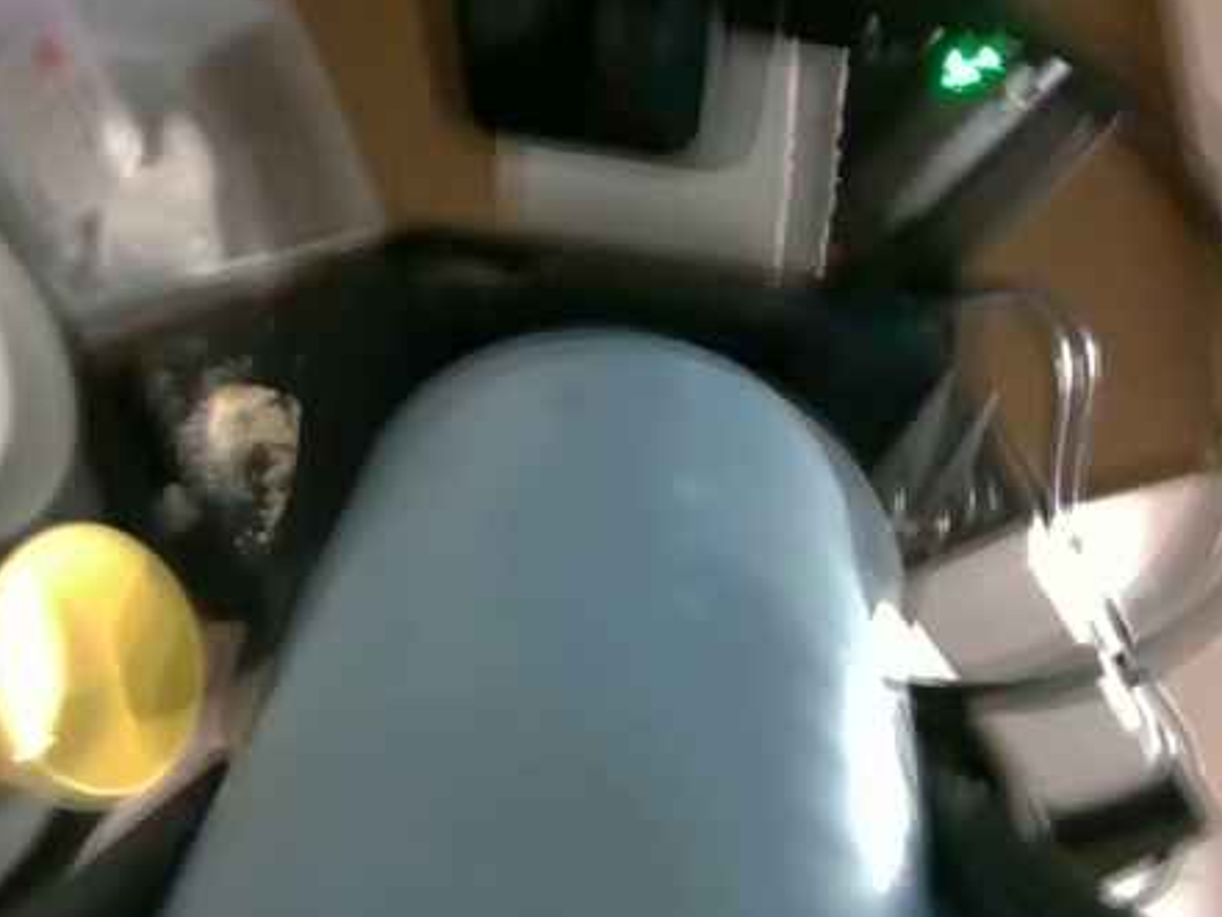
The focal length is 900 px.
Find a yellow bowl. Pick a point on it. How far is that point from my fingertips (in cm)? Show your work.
Where the fingertips would meet: at (555, 797), depth ≈ 9.5 cm
Yellow bowl: at (67, 657), depth ≈ 42.9 cm
Forward = object depth - fingertip depth = 42.9 - 9.5 = 33.4 cm
Right of the fingertips ≈ -23.7 cm
Down from the fingertips ≈ 5.2 cm
Straight-line distance = √(forward² + right² + down²) = √(33.4² + (-23.7)² + 5.2²) = 41.3 cm
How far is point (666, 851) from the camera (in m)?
0.066
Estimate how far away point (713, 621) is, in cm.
7.8
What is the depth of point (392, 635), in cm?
7.9
